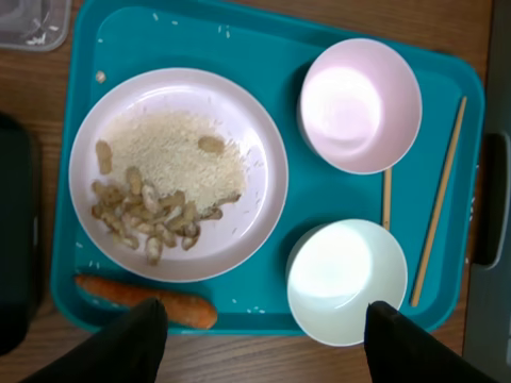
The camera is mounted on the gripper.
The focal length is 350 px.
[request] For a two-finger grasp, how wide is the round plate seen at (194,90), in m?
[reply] Close to 0.186 metres.
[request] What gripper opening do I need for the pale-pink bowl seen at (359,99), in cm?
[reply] My estimate is 11.3 centimetres.
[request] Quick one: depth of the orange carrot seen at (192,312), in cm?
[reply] Around 30.2 centimetres.
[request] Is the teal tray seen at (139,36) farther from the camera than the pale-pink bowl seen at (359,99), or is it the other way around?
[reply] The pale-pink bowl lies farther out.
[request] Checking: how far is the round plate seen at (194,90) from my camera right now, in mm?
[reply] Depth: 308 millimetres.
